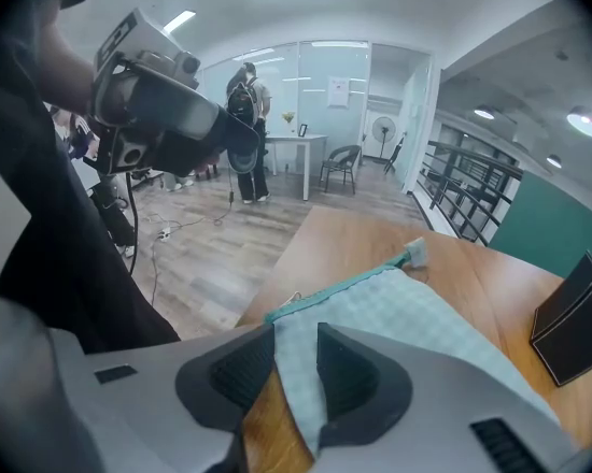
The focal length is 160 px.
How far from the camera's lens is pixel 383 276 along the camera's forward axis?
0.446 ft

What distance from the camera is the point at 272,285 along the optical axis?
6.12 inches

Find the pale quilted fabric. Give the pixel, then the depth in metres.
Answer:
(424, 313), 0.091 metres

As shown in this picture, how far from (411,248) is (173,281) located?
1393 mm

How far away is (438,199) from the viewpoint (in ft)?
6.057

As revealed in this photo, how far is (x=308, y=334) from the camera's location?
10.1 cm

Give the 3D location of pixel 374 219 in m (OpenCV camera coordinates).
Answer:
(0.129, -0.028, 0.254)

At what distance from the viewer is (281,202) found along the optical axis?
2.000 m

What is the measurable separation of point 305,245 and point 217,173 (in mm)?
3482

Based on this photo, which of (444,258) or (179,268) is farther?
(179,268)

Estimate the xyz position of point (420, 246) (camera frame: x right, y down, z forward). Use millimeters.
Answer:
(147, 11, 165)

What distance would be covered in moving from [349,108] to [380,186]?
1.399 metres

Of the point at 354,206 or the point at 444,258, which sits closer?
the point at 444,258

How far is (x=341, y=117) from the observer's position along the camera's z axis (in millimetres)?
2189

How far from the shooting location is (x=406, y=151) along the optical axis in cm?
242.6

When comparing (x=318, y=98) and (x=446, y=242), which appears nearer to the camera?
(x=446, y=242)

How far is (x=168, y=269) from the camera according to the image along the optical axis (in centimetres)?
111.1

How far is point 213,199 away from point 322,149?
1813 mm
